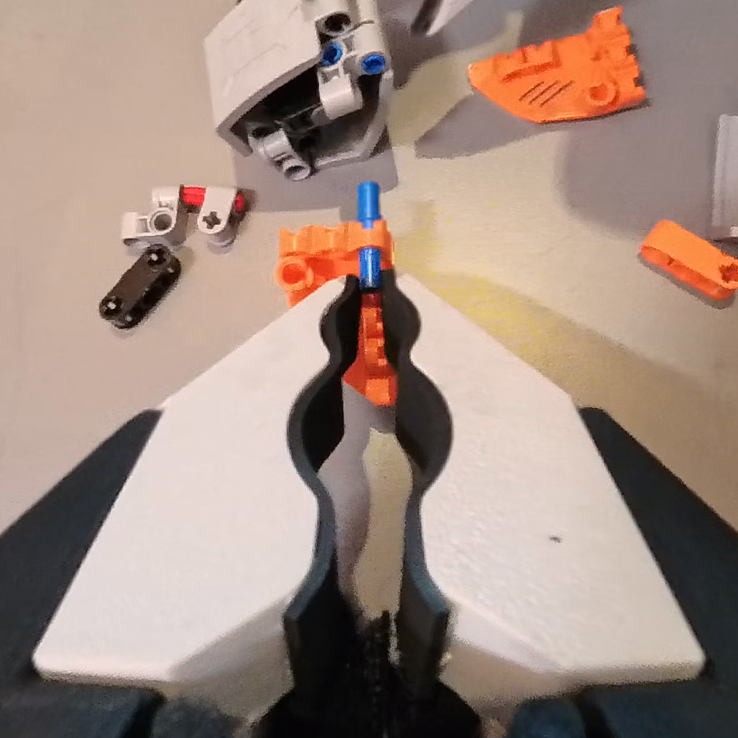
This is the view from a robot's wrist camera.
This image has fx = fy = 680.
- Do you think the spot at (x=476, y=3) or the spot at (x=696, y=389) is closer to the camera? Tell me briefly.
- The nearer one is the spot at (x=696, y=389).
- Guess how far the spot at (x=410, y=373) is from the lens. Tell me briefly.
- The spot at (x=410, y=373) sits about 10 centimetres away.
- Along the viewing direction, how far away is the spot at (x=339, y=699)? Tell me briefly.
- Looks like 15 centimetres.
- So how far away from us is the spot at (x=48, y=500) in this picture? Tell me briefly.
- Roughly 8 centimetres.
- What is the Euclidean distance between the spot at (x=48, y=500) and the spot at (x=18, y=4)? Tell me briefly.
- Roughly 19 centimetres.
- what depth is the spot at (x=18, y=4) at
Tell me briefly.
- Approximately 20 centimetres.
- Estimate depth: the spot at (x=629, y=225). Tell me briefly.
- It's 17 centimetres away.
